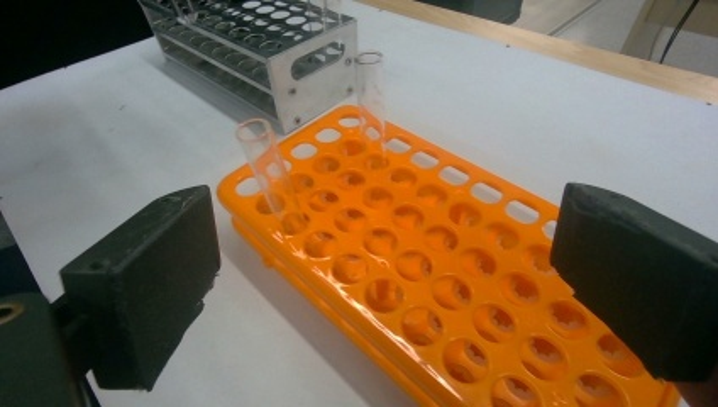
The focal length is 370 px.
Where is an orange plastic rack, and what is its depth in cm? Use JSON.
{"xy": [415, 258], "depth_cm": 19.0}
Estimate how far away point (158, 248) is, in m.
0.07
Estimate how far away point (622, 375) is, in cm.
14.5
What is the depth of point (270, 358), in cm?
20.5
